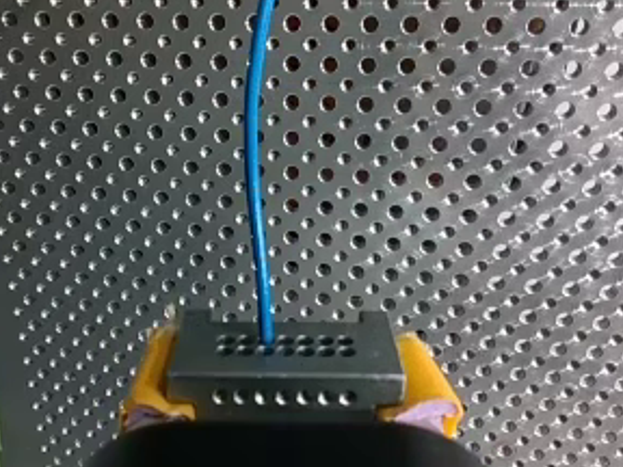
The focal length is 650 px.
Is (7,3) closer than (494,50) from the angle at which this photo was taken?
No

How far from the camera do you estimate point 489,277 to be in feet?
1.251

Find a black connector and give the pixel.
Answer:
(286,362)

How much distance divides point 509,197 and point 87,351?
29.4cm

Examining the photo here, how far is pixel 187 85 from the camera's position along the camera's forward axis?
362mm

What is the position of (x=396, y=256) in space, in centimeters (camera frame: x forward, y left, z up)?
(38.5, -5.0, -1.3)

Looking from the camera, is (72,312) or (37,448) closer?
(72,312)

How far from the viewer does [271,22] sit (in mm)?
343

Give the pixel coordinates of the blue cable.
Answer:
(254,176)

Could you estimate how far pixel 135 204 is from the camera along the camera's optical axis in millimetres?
395

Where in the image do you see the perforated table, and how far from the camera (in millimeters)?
[507,197], 362 millimeters

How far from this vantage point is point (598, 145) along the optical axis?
1.133ft

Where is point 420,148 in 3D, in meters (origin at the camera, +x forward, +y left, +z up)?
(0.358, -0.059, 0.046)

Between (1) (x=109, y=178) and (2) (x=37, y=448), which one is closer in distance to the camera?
(1) (x=109, y=178)

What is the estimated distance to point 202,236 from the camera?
39.7 cm

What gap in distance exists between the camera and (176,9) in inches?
13.68

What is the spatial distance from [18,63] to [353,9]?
0.193 metres

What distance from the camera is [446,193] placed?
1.200 feet

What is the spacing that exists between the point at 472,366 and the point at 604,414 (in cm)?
8.4

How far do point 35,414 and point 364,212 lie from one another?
0.294 m
